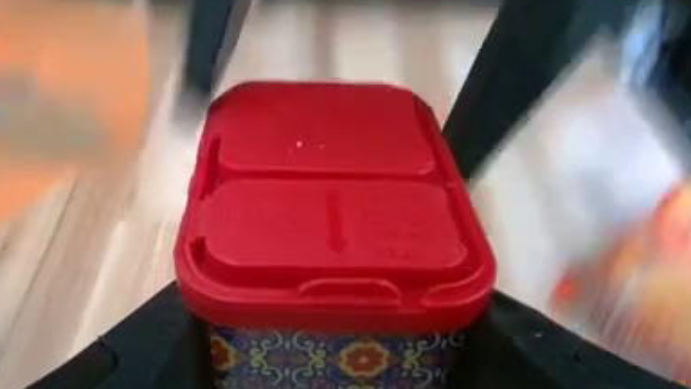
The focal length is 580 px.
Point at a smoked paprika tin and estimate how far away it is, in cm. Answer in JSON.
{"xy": [337, 265], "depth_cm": 8.1}
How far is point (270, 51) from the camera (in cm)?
47.3
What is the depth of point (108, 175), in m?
0.36
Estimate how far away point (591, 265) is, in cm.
31.6
